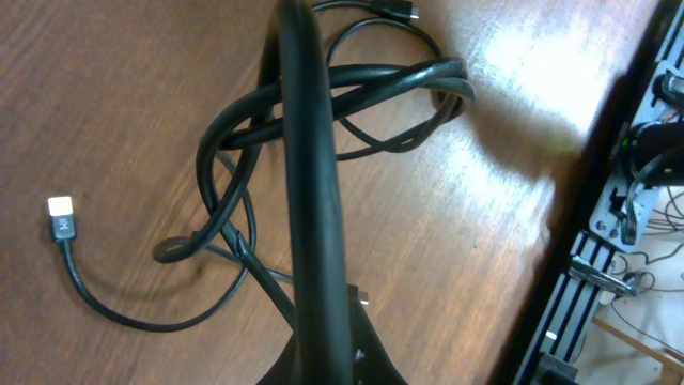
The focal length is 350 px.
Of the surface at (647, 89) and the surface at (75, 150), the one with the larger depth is the surface at (647, 89).
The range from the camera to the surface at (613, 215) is 354 mm.
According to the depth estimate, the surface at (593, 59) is 378 mm from the camera.
